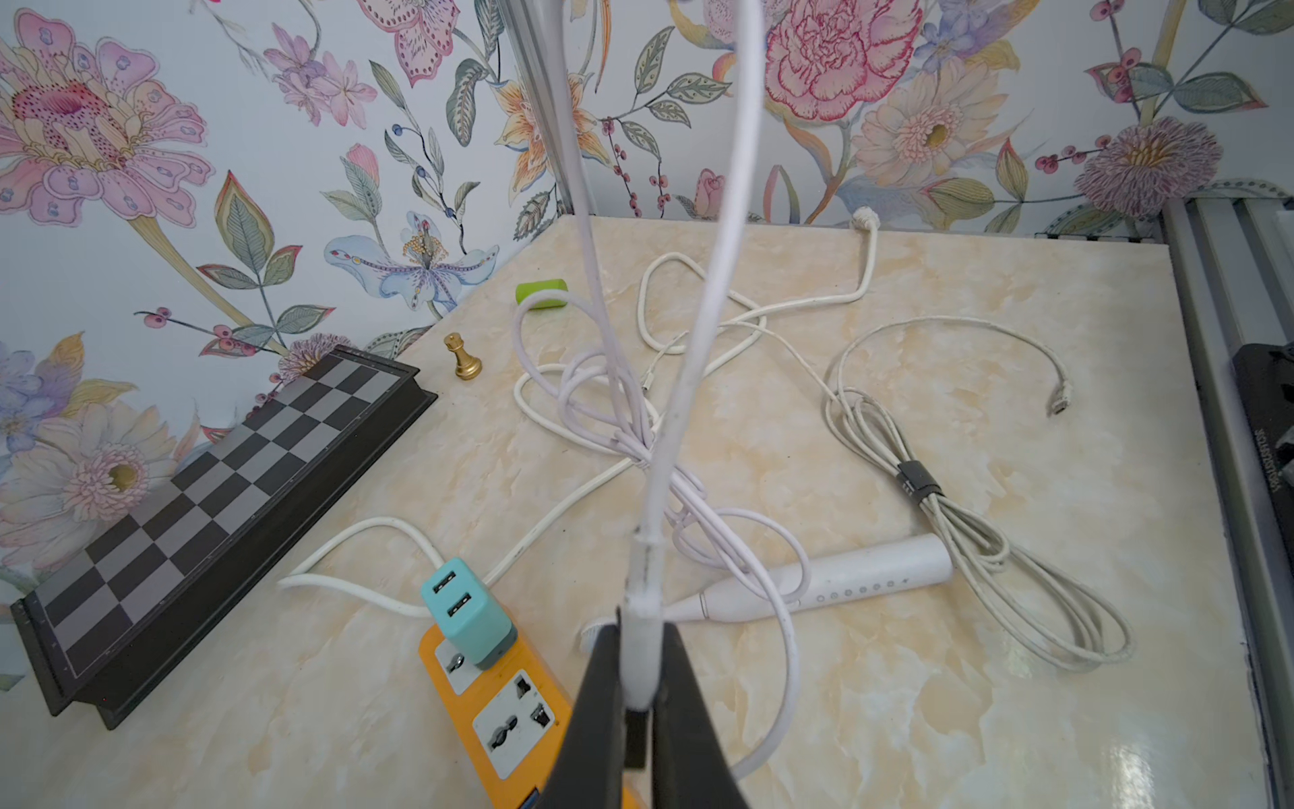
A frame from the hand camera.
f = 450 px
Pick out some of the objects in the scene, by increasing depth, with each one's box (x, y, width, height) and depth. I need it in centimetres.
1. teal USB charger: [421, 557, 97, 113]; 23.0 cm
2. orange power strip: [419, 619, 153, 190]; 23.4 cm
3. white electric toothbrush: [580, 534, 373, 119]; 24.6 cm
4. folded chess board: [12, 347, 424, 382]; 32.6 cm
5. gold chess piece: [444, 332, 39, 48]; 49.4 cm

